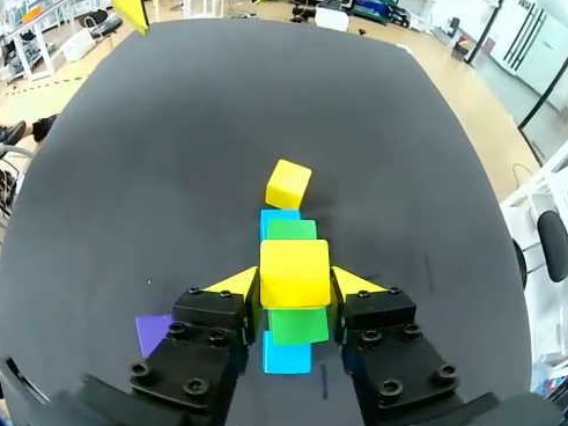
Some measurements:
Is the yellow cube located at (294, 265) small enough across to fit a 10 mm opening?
no
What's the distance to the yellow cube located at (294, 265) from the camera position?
about 101 mm
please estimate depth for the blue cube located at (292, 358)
about 125 mm
